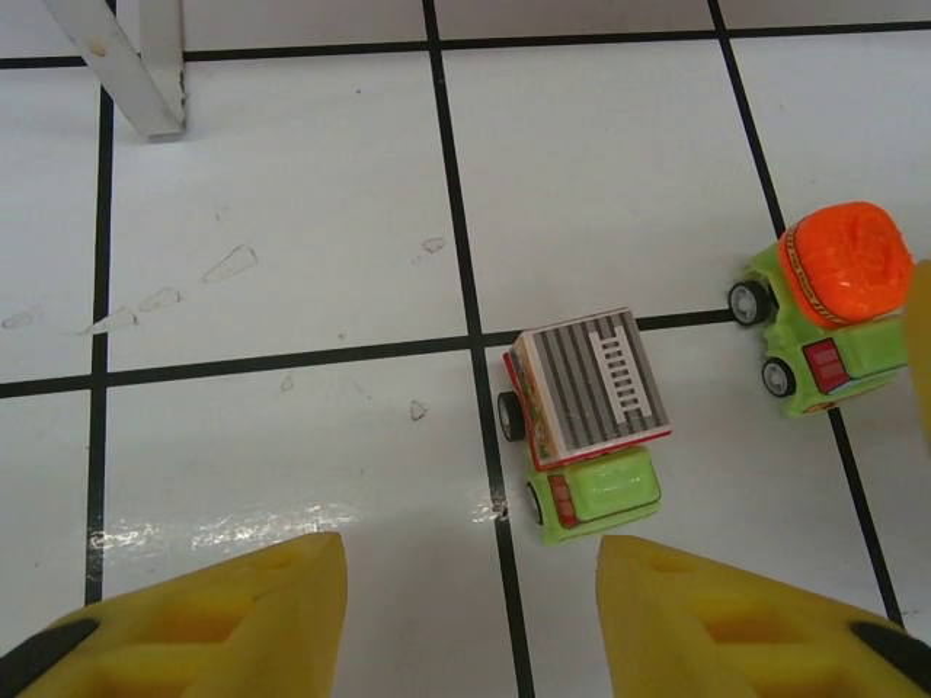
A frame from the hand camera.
Sweeping a vertical line from the image's left edge toward its right, would it reach the white shelf leg at pixel (147, 87) before the orange-topped vehicle at pixel (825, 290)?
yes
If the orange-topped vehicle at pixel (825, 290)'s image x-coordinate (increasing rightward) were mistakenly reported using the white shelf leg at pixel (147, 87)'s, would the value be too small or too large?
too small
